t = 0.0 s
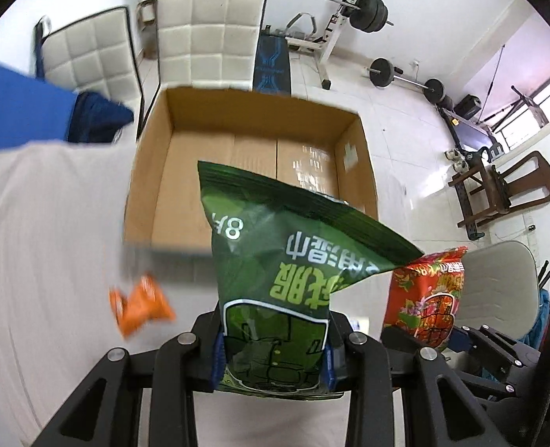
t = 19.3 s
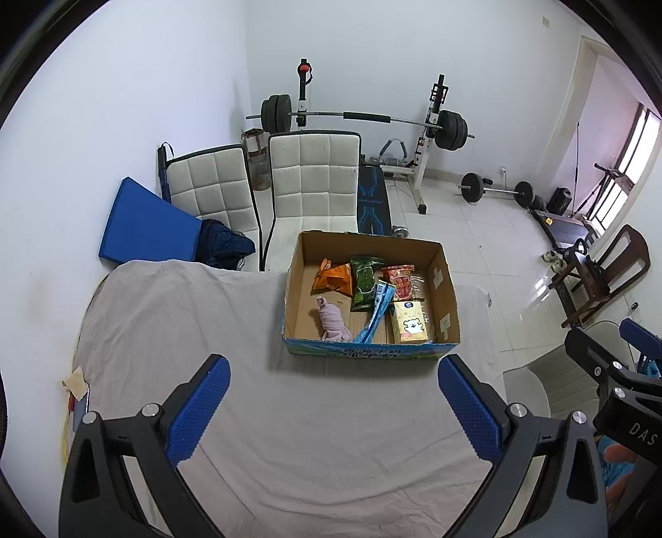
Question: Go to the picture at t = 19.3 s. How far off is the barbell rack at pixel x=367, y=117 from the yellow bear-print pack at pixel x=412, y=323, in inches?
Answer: approx. 62.6 inches

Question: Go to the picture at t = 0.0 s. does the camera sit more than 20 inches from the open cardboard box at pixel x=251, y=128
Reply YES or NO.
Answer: NO

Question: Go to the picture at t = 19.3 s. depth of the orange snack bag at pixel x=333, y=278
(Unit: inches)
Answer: approx. 22.8 inches

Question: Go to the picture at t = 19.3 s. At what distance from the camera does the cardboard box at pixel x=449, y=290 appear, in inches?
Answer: approx. 19.9 inches

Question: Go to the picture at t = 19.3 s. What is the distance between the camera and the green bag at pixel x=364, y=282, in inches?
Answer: approx. 22.6 inches

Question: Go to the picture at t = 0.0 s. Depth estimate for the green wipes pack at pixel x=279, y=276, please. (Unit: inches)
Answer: approx. 3.0 inches

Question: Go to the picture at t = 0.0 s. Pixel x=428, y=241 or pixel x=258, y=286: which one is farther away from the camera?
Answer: pixel x=428, y=241

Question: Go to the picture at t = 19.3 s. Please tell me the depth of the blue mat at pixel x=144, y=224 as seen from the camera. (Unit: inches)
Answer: approx. 27.9 inches

